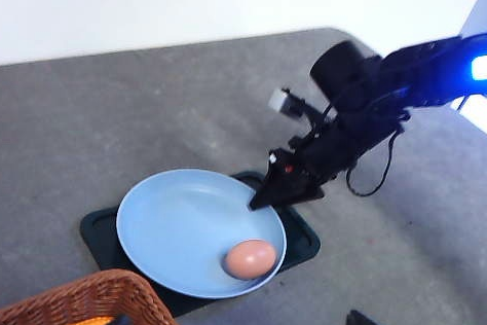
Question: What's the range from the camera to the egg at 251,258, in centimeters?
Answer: 53.4

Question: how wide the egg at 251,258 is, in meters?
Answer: 0.060

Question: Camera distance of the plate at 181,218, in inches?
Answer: 23.4

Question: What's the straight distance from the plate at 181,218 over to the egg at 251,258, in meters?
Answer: 0.116

